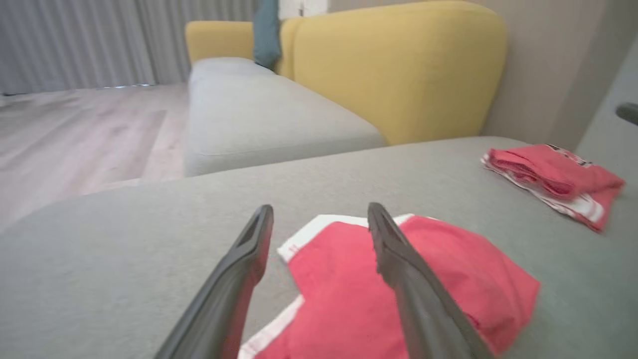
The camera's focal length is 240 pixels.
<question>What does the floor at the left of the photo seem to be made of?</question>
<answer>It seems to be made of wood or wood-look planks.</answer>
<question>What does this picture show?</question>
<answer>A two-finger gripper points toward a crumpled red and white cloth on a grey surface, with another red cloth to the right and a yellow and grey sofa in the background.</answer>
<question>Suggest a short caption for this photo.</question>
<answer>Gripper reaching for crumpled cloth</answer>
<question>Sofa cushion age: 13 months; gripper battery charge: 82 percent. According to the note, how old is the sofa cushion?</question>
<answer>The sofa cushion is 13 months old.</answer>
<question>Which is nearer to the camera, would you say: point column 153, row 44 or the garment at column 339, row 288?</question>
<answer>The garment at column 339, row 288</answer>
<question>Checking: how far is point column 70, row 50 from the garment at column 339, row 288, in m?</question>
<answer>4.02 metres</answer>
